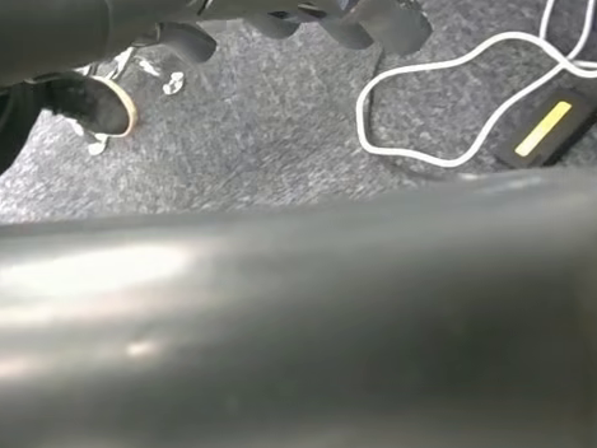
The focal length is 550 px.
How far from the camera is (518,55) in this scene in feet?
2.026

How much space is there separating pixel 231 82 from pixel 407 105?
309 mm

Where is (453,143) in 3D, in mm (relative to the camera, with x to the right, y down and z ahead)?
(175, -92, 627)

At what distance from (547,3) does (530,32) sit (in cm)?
3.8

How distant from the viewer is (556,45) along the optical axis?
595mm

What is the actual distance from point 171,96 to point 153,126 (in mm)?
60

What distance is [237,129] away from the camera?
81.2 cm

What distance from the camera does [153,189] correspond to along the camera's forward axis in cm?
85.9

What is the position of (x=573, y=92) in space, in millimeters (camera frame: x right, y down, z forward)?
(277, -134, 560)

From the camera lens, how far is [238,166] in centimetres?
78.6

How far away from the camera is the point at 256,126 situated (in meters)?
0.794

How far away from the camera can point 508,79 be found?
24.20 inches

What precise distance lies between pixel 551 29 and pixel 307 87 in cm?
31.4

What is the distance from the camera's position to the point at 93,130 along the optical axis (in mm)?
911

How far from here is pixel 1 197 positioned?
107.4 cm

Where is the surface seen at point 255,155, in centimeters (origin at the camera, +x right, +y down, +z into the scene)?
(-6.3, -9.7, 77.7)

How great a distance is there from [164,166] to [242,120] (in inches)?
6.02

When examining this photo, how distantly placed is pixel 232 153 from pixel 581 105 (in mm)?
452
